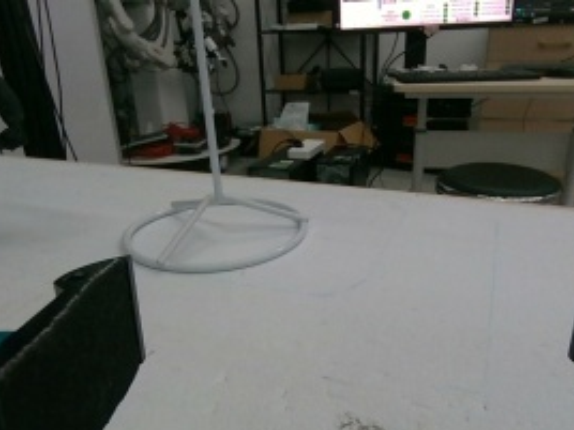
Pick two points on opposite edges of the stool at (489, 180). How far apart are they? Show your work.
True size ≈ 29.6 cm
Endpoints: (440, 176), (559, 187)
Apparent size = √((559 − 440)² + (187 − 176)²) = 120 px
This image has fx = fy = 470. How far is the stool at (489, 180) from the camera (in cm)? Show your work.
Distance from the camera = focal length × true size ÷ apparent size = 470 × 29.6 ÷ 120 = 115.9 cm
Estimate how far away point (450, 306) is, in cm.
25.0
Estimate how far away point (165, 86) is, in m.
2.518
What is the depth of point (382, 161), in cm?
277.9
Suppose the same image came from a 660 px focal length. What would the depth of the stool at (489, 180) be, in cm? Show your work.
Distance from the camera = focal length × true size ÷ apparent size = 660 × 29.6 ÷ 120 = 162.8 cm
